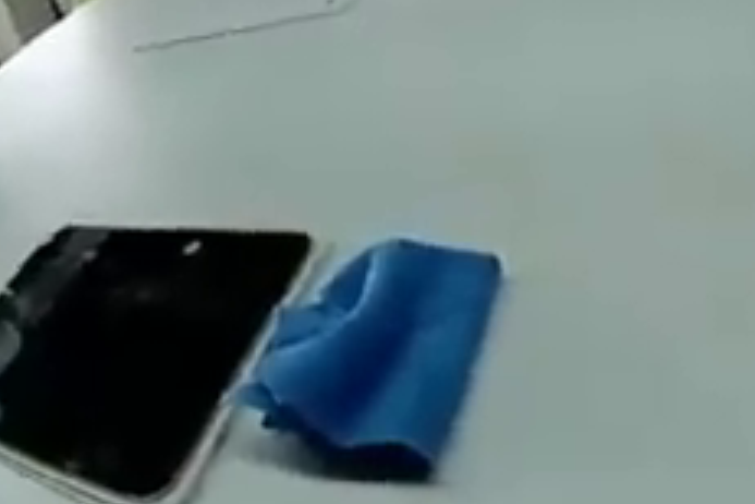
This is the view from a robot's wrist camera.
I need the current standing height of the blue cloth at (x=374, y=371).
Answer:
Its top is 39 mm up.
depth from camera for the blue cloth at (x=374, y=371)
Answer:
The blue cloth at (x=374, y=371) sits about 236 mm away.
